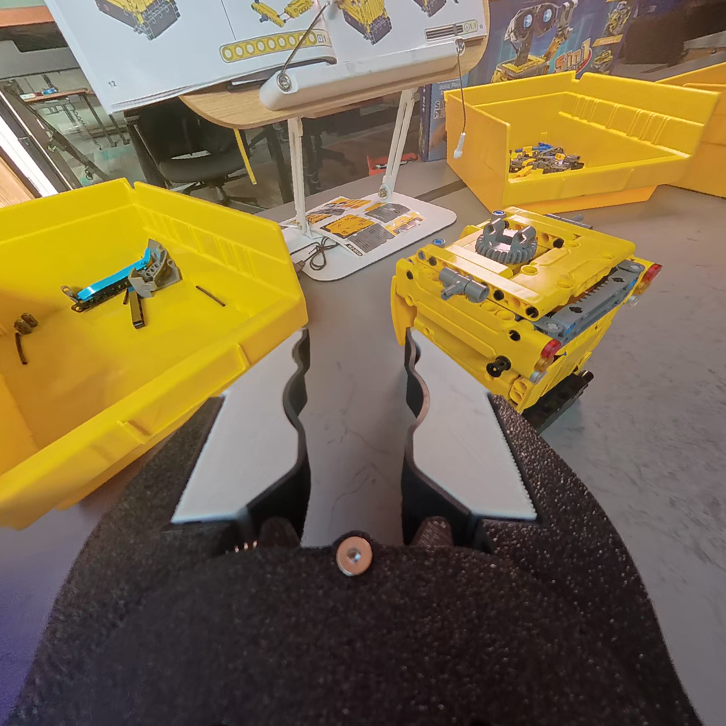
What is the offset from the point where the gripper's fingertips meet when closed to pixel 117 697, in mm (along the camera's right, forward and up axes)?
(-31, -114, -56)

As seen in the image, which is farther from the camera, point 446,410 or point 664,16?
point 664,16

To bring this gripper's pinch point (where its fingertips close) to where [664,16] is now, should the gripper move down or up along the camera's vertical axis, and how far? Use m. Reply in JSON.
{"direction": "up", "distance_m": 0.713}

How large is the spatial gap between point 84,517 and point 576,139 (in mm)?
752

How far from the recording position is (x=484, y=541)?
0.061 metres

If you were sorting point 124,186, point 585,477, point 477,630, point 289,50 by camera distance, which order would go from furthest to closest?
point 124,186, point 289,50, point 585,477, point 477,630

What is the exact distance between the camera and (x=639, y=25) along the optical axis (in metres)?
0.641

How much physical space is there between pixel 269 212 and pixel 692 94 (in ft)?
1.764

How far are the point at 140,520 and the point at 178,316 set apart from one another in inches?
12.09

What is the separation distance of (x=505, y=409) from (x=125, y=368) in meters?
0.309

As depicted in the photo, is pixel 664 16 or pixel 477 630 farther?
pixel 664 16

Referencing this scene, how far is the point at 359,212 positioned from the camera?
0.431 m

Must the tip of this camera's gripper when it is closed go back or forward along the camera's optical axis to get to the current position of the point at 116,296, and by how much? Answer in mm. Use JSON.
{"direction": "forward", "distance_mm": 203}

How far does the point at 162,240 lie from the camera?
1.166 feet

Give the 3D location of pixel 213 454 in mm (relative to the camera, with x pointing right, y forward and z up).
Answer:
(-37, 75, -22)

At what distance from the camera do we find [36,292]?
0.324m

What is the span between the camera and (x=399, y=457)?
0.636 feet

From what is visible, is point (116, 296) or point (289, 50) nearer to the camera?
point (289, 50)

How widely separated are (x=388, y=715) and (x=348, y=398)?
0.636 ft

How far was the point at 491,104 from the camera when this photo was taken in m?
0.509

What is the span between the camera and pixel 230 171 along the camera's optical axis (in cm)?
184.6

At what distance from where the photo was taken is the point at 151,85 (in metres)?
0.212

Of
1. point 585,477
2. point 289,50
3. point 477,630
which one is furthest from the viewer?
point 289,50

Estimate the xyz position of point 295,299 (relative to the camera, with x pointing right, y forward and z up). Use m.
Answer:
(-0.052, 0.236, 0.049)

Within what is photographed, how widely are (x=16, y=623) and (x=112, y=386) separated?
155 millimetres

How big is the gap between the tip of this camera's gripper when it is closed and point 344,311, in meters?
0.155

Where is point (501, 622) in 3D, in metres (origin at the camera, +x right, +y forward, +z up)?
(0.020, 0.045, -0.038)
